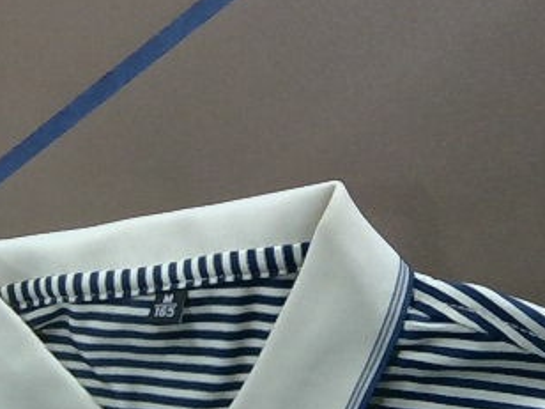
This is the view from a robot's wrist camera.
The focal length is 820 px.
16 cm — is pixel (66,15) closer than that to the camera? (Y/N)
N
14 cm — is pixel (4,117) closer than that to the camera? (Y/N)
N
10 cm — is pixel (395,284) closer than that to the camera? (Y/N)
N
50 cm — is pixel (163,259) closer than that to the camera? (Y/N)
Y
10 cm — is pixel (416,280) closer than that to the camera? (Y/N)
N
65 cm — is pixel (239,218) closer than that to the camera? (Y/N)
Y
